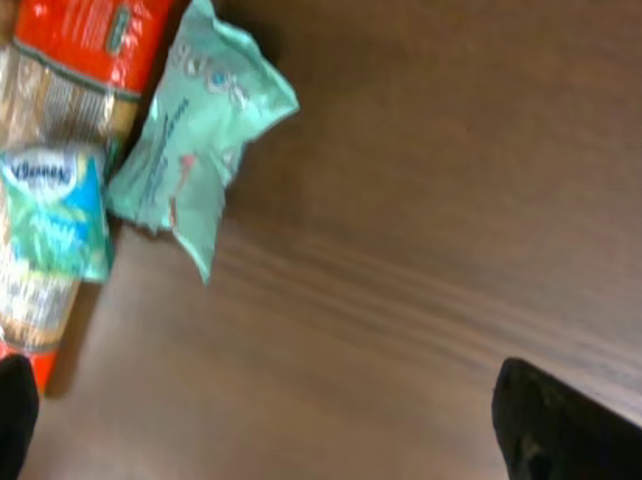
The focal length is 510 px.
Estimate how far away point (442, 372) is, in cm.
25.5
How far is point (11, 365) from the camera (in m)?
0.087
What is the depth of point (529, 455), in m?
0.084
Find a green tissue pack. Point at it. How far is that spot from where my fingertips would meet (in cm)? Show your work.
Where the fingertips would meet: pixel (261, 383), depth ≈ 9.5 cm
Green tissue pack: pixel (224, 97), depth ≈ 22.8 cm
Forward = object depth - fingertip depth = 22.8 - 9.5 = 13.3 cm
Right of the fingertips ≈ -1.7 cm
Down from the fingertips ≈ -8.1 cm
Total distance = sqrt(forward^2 + right^2 + down^2) = sqrt(13.3^2 + (-1.7)^2 + (-8.1)^2) = 15.7 cm
